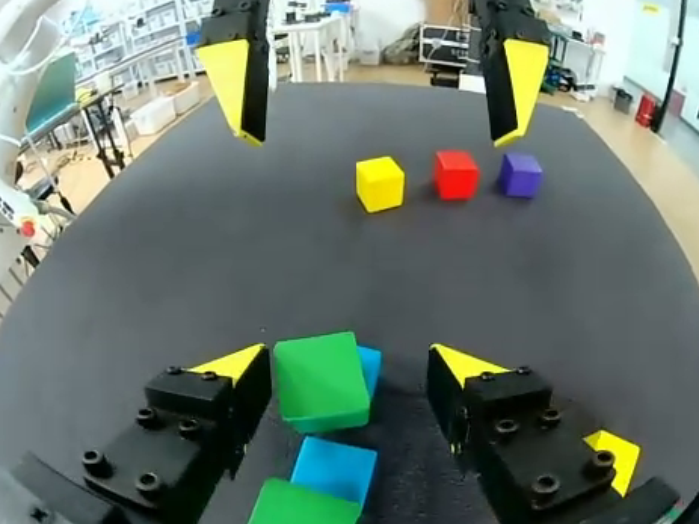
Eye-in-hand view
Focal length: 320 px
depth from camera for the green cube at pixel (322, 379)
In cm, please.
10.4 centimetres.
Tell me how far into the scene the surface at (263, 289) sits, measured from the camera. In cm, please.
20.5 centimetres.
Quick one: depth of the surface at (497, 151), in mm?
318 millimetres.
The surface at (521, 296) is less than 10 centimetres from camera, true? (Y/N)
N.
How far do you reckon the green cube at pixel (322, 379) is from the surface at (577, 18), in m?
4.994 metres.
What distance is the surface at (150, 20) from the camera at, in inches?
120.7 inches.
